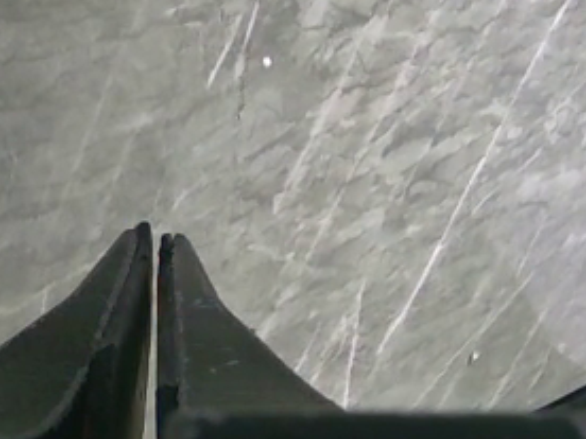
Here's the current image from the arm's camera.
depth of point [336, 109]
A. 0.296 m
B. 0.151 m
A
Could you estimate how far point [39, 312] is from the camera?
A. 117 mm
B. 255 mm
B
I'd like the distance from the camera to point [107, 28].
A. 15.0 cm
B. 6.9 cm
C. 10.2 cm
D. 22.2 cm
D
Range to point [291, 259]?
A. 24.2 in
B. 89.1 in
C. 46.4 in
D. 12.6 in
D
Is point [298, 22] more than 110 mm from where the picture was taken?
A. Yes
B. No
A
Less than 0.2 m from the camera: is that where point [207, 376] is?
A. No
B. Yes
B
